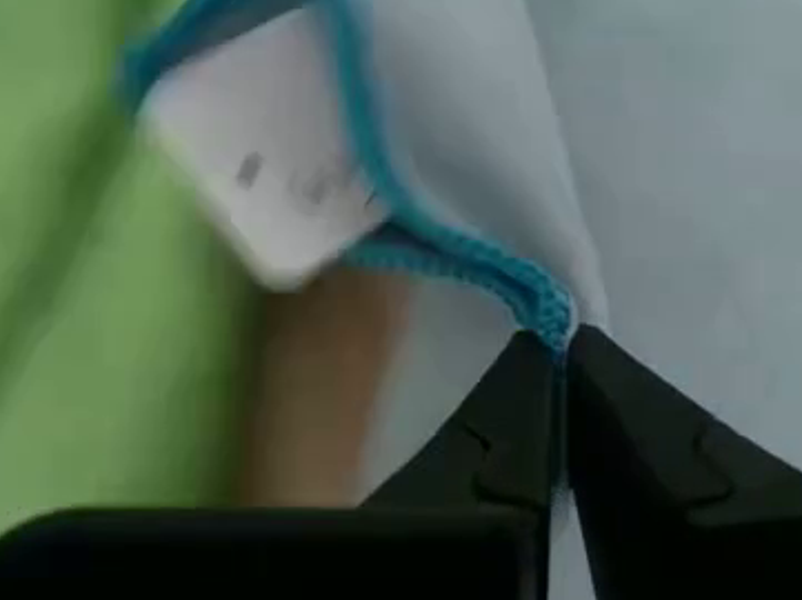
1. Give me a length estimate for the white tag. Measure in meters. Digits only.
0.039
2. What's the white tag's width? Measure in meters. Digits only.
0.025
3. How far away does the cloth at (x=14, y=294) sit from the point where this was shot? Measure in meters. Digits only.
0.128
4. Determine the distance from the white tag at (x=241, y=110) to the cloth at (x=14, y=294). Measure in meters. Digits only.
0.055
